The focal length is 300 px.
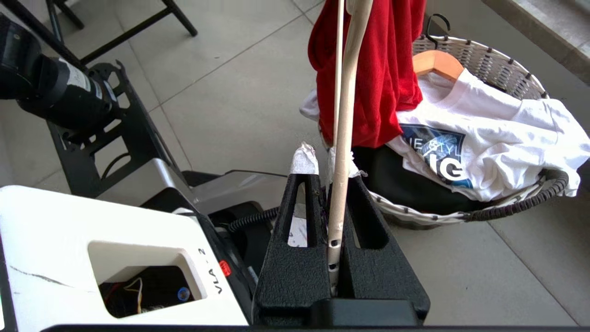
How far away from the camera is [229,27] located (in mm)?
1088

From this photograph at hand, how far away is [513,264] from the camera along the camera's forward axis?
2.294 feet

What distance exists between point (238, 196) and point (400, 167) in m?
0.322

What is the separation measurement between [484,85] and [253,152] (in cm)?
62.1

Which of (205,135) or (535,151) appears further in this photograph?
(205,135)

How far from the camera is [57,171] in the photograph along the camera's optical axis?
1.056m

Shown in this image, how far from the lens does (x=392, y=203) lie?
19.35 inches

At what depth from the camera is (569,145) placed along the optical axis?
0.420 m

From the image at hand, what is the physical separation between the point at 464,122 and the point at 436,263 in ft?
1.339

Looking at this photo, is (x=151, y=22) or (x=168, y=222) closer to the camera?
(x=168, y=222)

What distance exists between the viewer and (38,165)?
107.7 cm

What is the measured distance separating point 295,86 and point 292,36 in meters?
0.198

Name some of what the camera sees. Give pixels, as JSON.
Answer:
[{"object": "wooden hanger", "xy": [437, 62]}]

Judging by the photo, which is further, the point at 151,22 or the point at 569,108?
the point at 151,22

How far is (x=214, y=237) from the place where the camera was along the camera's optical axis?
41.0 cm

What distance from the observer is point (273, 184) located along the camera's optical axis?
0.607 m

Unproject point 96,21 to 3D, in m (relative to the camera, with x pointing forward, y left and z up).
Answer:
(1.216, 0.824, 0.593)

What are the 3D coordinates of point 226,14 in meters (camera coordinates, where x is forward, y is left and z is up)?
(1.110, 0.262, 0.566)
